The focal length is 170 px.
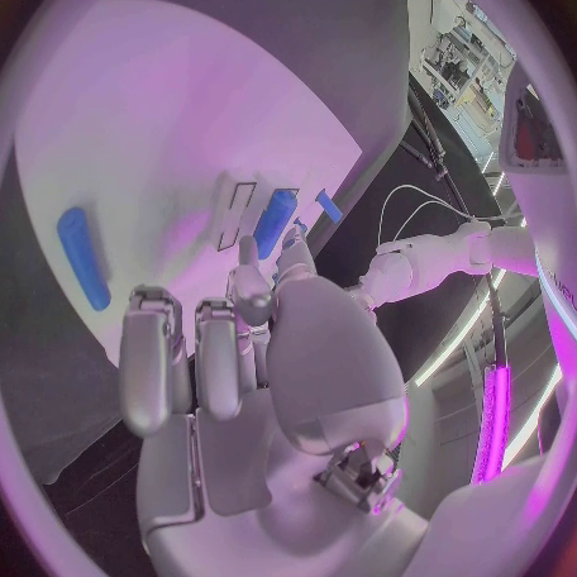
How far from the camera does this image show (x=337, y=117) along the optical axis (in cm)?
13.9

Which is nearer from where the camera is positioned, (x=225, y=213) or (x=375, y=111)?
(x=225, y=213)

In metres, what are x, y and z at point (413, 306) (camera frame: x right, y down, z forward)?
(0.786, 0.094, 0.914)

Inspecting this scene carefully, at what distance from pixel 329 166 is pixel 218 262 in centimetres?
17.7

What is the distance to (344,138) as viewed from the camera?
0.601ft

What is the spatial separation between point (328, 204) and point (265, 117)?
0.531 ft

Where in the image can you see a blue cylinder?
[81,256]

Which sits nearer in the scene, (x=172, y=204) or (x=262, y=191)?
(x=172, y=204)

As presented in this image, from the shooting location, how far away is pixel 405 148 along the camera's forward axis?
490mm

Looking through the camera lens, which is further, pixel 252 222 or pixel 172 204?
pixel 252 222

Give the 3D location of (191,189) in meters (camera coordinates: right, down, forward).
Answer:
(-0.059, -0.049, 0.087)

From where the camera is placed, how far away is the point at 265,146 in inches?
4.25

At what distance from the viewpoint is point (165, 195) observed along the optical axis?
0.075 metres

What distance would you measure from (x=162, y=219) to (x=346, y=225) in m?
0.764

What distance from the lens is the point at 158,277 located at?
0.110m

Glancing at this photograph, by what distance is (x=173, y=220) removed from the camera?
0.300 feet

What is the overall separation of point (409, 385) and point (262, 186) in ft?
8.260

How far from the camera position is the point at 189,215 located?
0.327 feet
